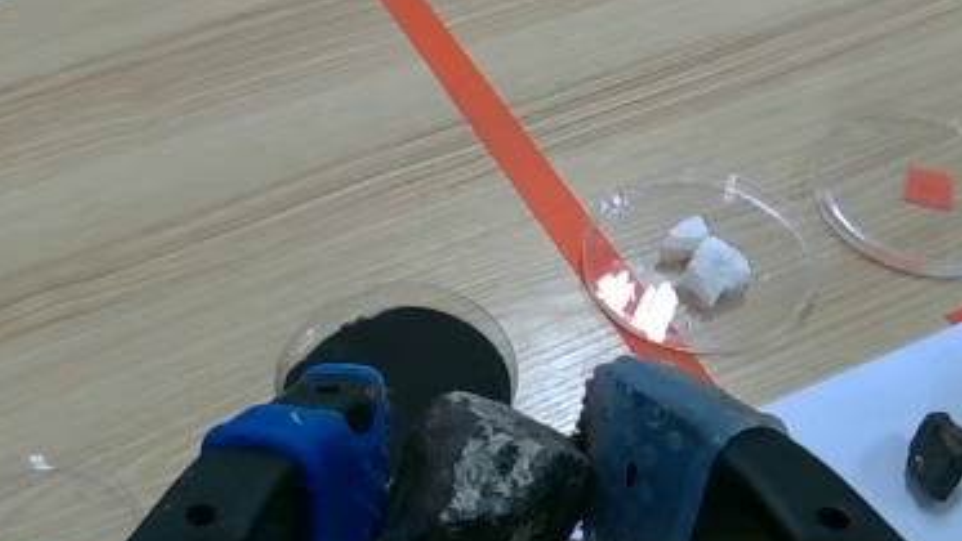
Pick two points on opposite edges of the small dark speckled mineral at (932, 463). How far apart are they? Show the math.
Real size ≈ 2.5 cm
Opposite edges: (915, 489), (960, 425)
Apparent size = sqrt((960 - 915)^2 + (489 - 425)^2) = 78 px
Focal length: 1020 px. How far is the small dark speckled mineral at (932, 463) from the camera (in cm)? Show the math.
Distance = focal length * real size / apparent size = 1020 * 2.5 / 78 = 32.7 cm
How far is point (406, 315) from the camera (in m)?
0.387
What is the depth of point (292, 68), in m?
0.478
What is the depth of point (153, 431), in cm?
36.7
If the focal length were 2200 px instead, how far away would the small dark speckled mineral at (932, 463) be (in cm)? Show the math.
Distance = focal length * real size / apparent size = 2200 * 2.5 / 78 = 70.5 cm
